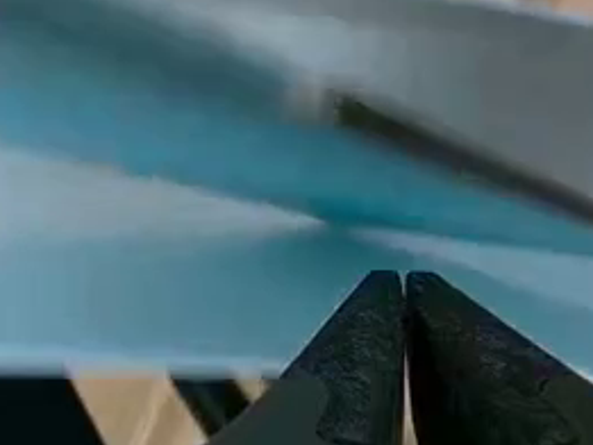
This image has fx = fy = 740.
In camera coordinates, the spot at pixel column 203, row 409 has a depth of 384 mm.
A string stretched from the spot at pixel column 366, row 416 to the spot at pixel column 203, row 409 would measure 332 mm.
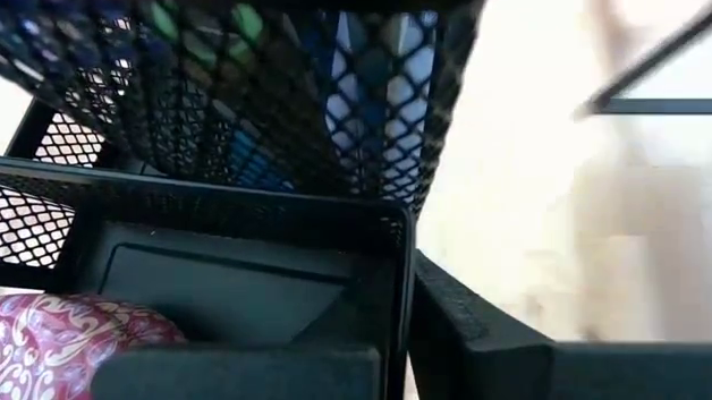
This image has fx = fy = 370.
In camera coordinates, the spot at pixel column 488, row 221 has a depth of 234 mm.
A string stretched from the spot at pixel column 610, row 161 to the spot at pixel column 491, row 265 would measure 109 mm.
